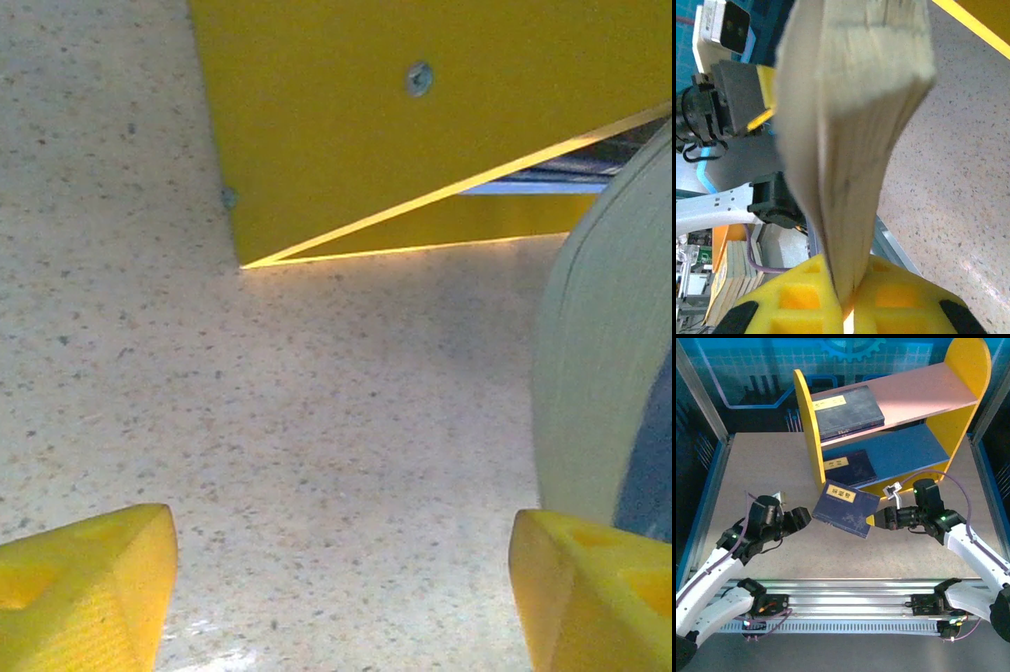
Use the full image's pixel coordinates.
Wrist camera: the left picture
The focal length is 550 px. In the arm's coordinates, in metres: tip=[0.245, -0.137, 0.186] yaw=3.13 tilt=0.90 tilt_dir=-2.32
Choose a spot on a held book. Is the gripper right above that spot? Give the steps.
Held book: at (670, 365)
Going straight down, the gripper lands at: (73, 463)
Gap right in the picture ≈ 0.083 m
Gap up in the picture ≈ 0.033 m
Picture right, in the arm's axes = (cos(yaw), sin(yaw)) = (cos(3.13), sin(3.13)) = (-1.000, 0.012)
Picture up, in the arm's axes = (-sin(yaw), cos(yaw)) = (-0.012, -1.000)
Move = gap right · picture right + gap up · picture up = 0.083 · (-1.000, 0.012) + 0.033 · (-0.012, -1.000) = (-0.083, -0.032) m
Goal = tip + move = (0.245, -0.137) + (-0.083, -0.032) = (0.162, -0.169) m
Distance to move = √((-0.083)² + (-0.032)²) = 0.089 m
Lined up (within 0.02 m)? 0.089 ≥ 0.02, so no
